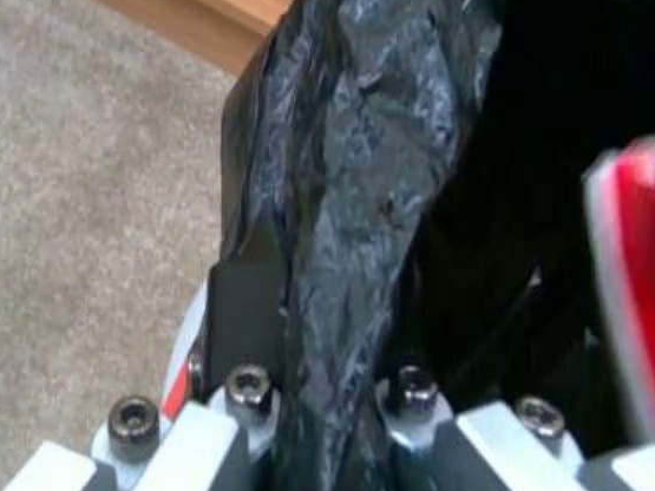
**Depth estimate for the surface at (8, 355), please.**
37 centimeters.

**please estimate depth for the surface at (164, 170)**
51 centimeters.

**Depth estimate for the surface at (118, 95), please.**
54 centimeters.

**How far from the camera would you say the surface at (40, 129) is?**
48 centimeters.

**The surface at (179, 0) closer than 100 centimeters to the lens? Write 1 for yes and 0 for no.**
1

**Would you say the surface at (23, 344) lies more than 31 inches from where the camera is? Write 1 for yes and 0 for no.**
0

